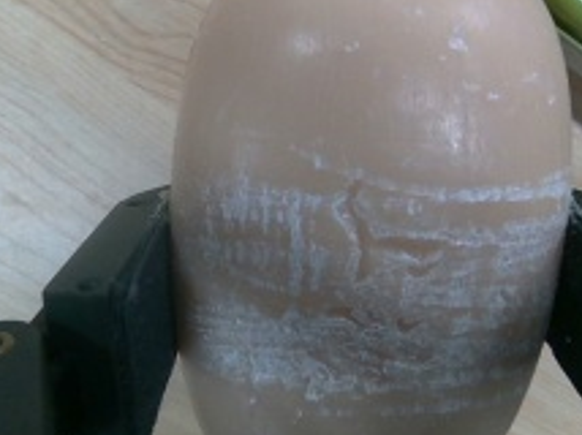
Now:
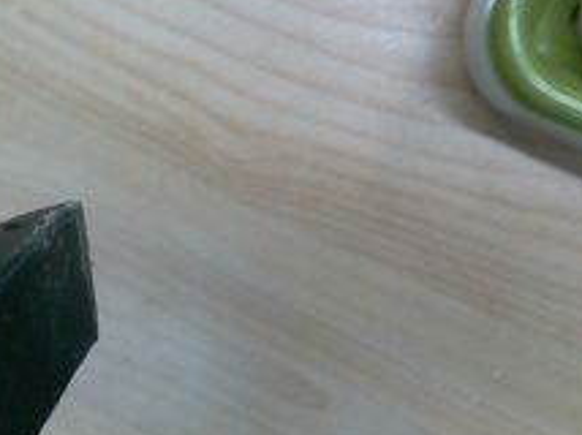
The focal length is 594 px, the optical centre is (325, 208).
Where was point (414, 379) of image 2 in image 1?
hidden
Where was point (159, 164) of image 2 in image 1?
[35, 19]
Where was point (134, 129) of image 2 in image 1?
out of view
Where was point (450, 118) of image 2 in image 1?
hidden
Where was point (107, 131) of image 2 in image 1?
out of view
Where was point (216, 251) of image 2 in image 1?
[106, 148]
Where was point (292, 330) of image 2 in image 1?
hidden
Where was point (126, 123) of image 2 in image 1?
out of view
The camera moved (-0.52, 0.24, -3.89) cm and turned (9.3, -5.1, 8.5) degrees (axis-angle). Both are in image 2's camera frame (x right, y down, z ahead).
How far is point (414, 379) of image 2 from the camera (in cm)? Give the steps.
In image 1: hidden, so can't triangulate
Depth by eye ≈ 18.6 cm
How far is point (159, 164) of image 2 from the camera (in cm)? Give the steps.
In image 1: (35, 19)
Lens distortion: small
Without the rotation = (35, 19) rotated by (-9.3, 5.1, -8.5) degrees = (90, 163)
Parallax in x = 90 − 159 = -69 px
Pixels from centre = 90 − 325 = -235 px
Depth = (focal length × move right − pixels from centre × move ahead) / parallax = (594 × (-0.52) − (-235) × (-3.89)) / (-69) = (-308.88 − 914.15) / (-69) = -1223.03 / (-69) = 17.7 cm
